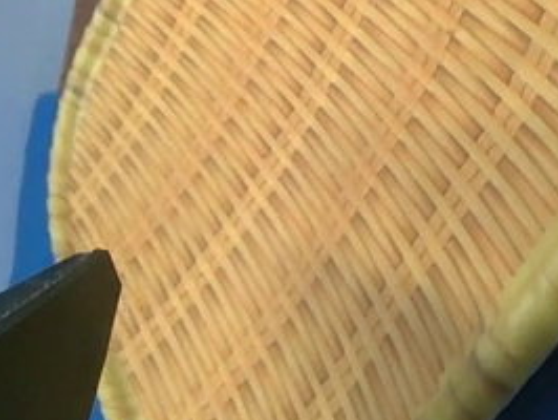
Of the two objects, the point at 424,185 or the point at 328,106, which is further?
the point at 328,106

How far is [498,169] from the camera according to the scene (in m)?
0.151

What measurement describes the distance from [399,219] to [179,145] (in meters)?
0.099

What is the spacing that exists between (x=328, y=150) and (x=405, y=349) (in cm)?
5.3

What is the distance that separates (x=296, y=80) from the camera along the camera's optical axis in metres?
0.209

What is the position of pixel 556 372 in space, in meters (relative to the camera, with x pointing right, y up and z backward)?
(0.052, -0.030, -0.149)

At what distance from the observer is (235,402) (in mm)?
211

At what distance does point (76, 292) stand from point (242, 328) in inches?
3.31

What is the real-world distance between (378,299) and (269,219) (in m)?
0.046

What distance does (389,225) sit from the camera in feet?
0.576

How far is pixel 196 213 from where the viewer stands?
240 mm

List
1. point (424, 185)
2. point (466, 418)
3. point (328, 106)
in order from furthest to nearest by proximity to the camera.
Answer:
point (328, 106)
point (424, 185)
point (466, 418)

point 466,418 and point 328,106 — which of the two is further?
point 328,106

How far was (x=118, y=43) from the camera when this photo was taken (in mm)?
298

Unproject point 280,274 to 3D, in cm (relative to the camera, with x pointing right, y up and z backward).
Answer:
(0.1, -1.5, -20.5)

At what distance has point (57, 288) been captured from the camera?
0.129 metres

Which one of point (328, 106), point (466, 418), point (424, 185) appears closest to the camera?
point (466, 418)

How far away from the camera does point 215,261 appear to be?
0.753ft

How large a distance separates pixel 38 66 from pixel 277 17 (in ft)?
0.695

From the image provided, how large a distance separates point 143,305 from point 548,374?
0.458 feet

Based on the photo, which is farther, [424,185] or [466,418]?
[424,185]

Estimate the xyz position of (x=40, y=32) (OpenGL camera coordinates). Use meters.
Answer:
(-0.111, 0.084, -0.396)

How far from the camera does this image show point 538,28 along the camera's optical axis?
145 millimetres
